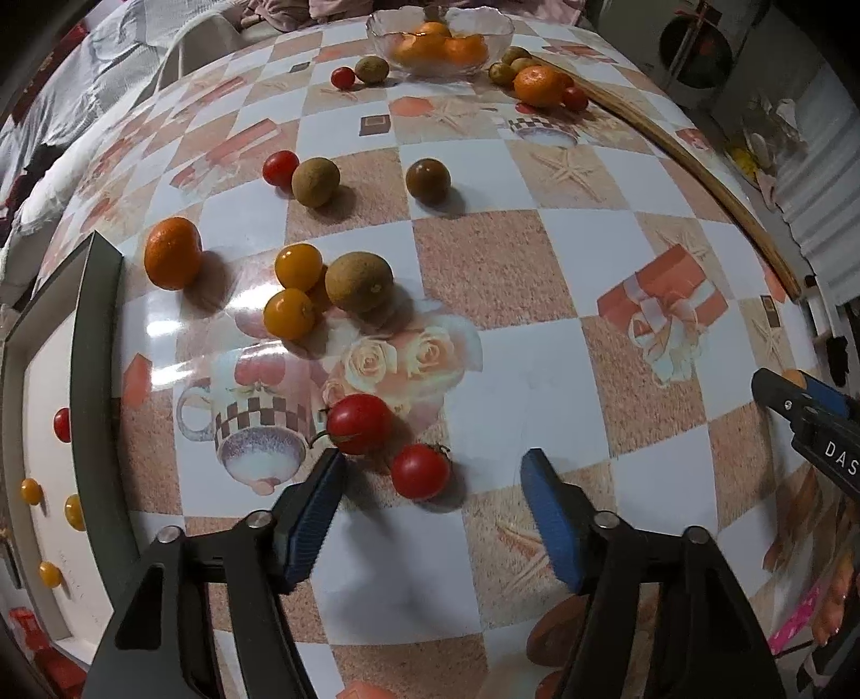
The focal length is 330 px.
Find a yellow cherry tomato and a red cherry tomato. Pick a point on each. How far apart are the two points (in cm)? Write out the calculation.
Yellow cherry tomato: pixel (296, 263), depth ≈ 12.6 cm
Red cherry tomato: pixel (419, 469), depth ≈ 10.7 cm
Gap in the image plane ≈ 9.4 cm
Depth gap = 12.6 - 10.7 = 1.9 cm
Total distance = sqrt(gap in the image plane^2 + depth gap^2) = sqrt(9.4^2 + 1.9^2) = 9.6 cm
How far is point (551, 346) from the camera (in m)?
0.135
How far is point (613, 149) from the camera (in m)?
0.174
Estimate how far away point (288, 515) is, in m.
0.077
